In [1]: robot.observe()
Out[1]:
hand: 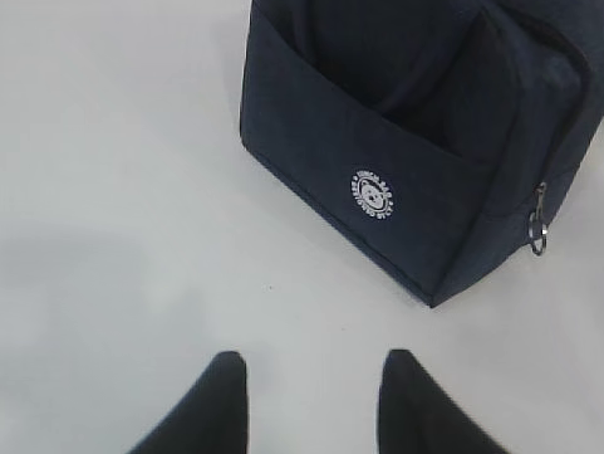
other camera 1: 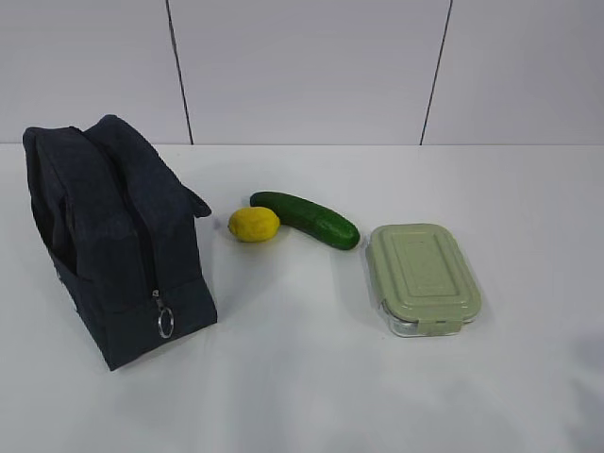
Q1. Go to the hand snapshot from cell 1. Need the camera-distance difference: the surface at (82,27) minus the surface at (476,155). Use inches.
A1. 10.2 inches farther.

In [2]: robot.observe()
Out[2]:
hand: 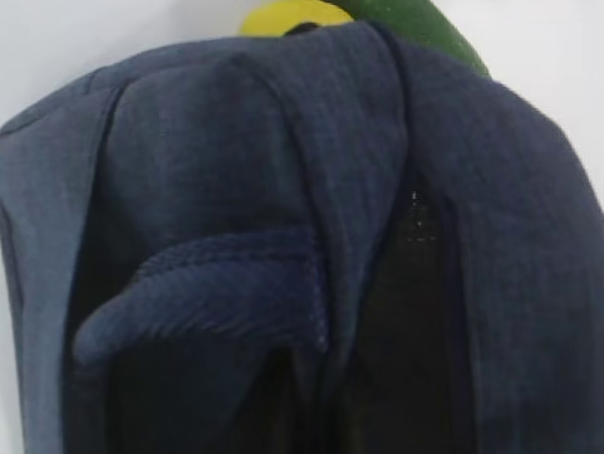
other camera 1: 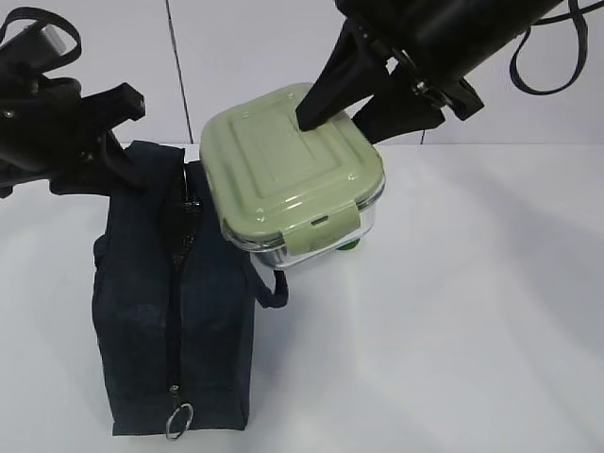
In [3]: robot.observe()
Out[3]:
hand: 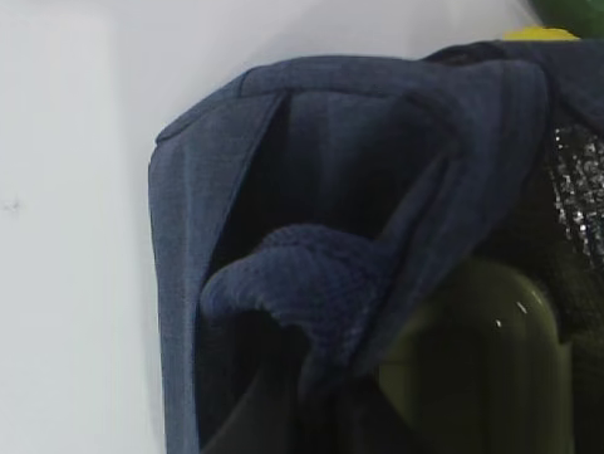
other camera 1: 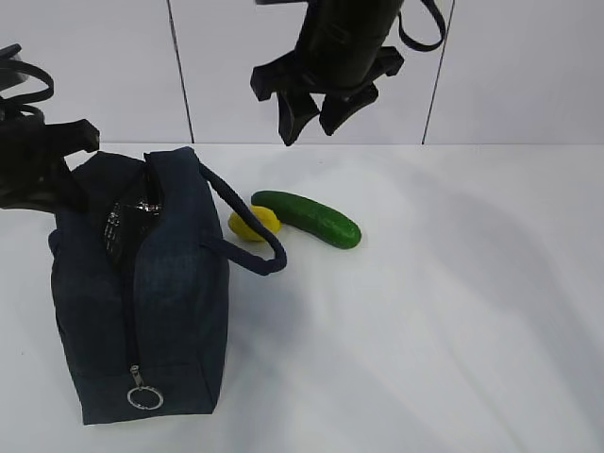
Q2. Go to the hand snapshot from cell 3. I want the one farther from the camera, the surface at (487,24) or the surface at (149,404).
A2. The surface at (487,24) is further.

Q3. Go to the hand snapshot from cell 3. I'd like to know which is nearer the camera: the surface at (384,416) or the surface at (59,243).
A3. Closer: the surface at (384,416)

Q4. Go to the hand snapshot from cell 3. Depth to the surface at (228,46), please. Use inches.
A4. Its depth is about 10.1 inches.

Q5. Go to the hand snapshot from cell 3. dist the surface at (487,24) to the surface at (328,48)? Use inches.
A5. About 3.2 inches.

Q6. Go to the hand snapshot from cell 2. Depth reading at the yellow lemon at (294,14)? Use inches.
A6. I'd say 12.0 inches.

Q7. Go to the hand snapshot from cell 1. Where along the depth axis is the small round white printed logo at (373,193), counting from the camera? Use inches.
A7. Maybe 15.0 inches.

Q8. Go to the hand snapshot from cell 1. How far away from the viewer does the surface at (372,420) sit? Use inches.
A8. 14.0 inches.

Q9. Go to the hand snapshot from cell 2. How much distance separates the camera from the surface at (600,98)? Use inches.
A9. 17.3 inches.

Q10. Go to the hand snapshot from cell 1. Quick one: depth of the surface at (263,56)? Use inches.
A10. Roughly 16.3 inches from the viewpoint.

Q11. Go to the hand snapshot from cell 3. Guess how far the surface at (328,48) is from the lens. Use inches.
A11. The depth is 10.6 inches.

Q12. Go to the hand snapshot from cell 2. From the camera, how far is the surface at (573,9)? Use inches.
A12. Its depth is about 16.7 inches.

